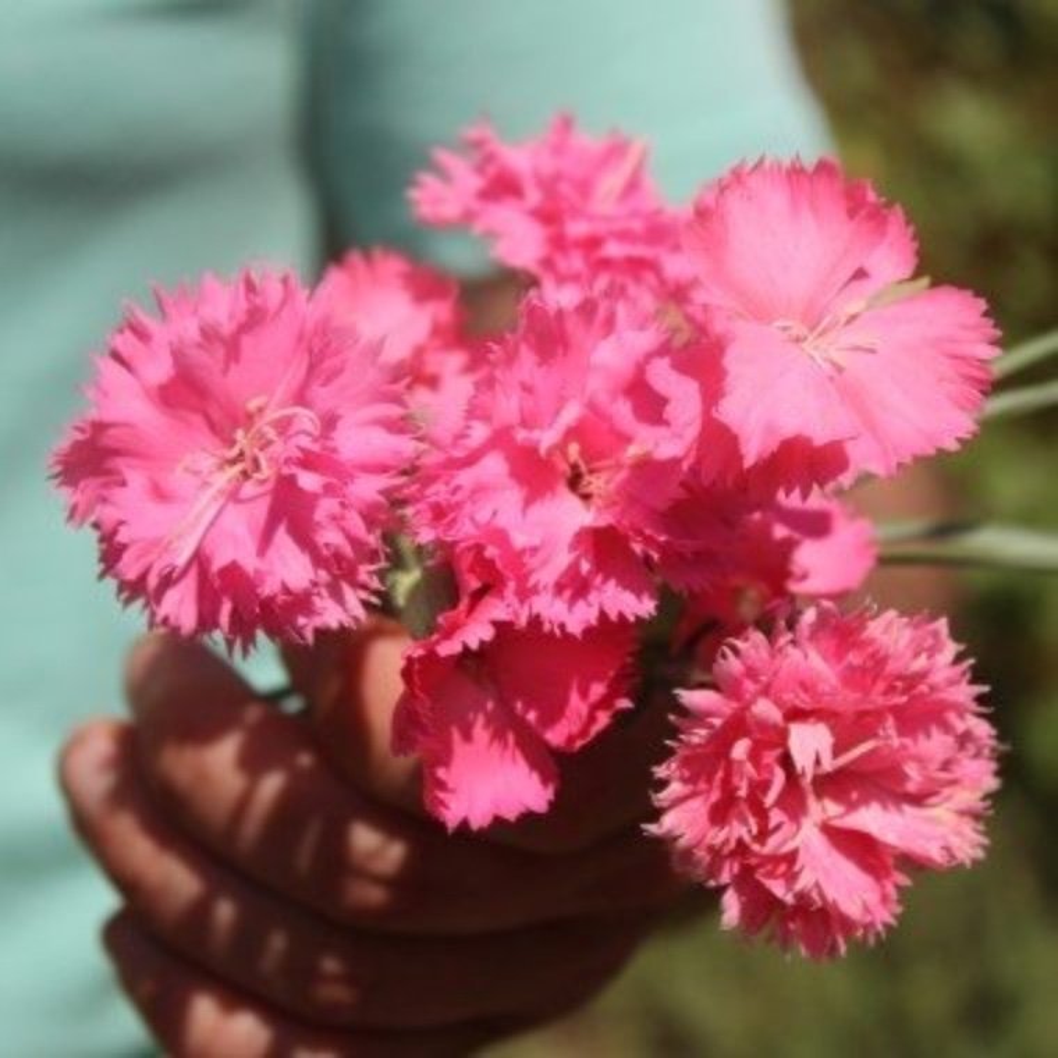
> Distance of the flower bunch located at (590, 500) from the lens? (Unit: centimeters) Answer in JSON.
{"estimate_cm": 44.4}
> What's the range from the camera to the pink carnation flower located at (238, 462)? (Unit: centimeters) Answer in JSON.
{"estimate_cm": 44.5}
> Please tell me the depth of the spot at (840, 746) as seen from the camera. (Unit: centimeters) Answer in JSON.
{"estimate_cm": 44.1}
> Depth of the spot at (98, 487) from the viewer? (Unit: centimeters) Answer in JSON.
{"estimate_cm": 44.9}
> the depth at the spot at (876, 379)? (Unit: centimeters) Answer in JSON.
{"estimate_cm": 43.6}
> Can you tell how far the spot at (695, 808) is from the camera? (Unit: centimeters) Answer in JSON.
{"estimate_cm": 43.5}
